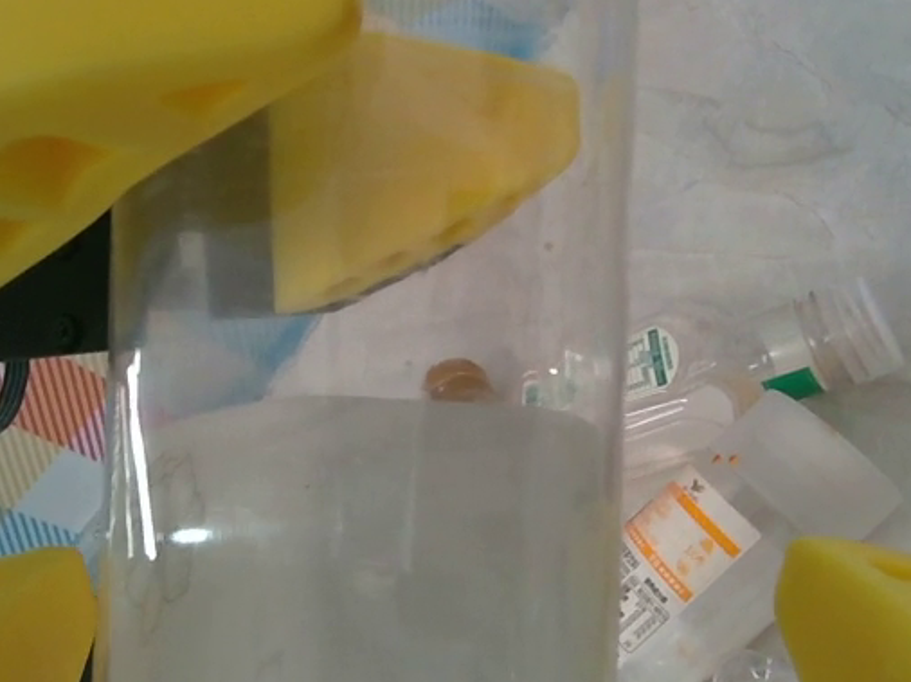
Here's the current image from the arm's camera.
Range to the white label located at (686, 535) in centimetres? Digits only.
25
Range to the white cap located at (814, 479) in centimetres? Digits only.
23
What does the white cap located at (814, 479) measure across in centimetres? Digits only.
3
